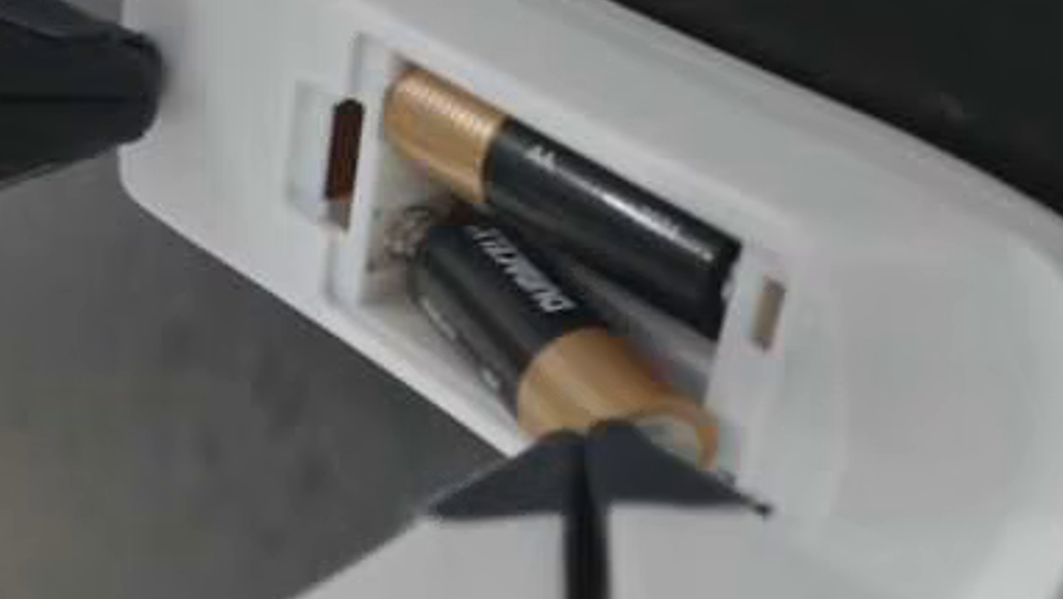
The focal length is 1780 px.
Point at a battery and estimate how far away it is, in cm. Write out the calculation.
Position in the image: (491, 291)
Endpoints: (498, 397), (587, 305)
Size in the image = sqrt((587 - 498)^2 + (397 - 305)^2) = 128 px
Actual size ≈ 1.4 cm
Depth = focal length * actual size / size in the image = 1780 * 1.4 / 128 = 19.5 cm
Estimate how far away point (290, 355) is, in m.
0.26
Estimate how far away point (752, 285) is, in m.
0.16
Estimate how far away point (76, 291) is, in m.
0.30
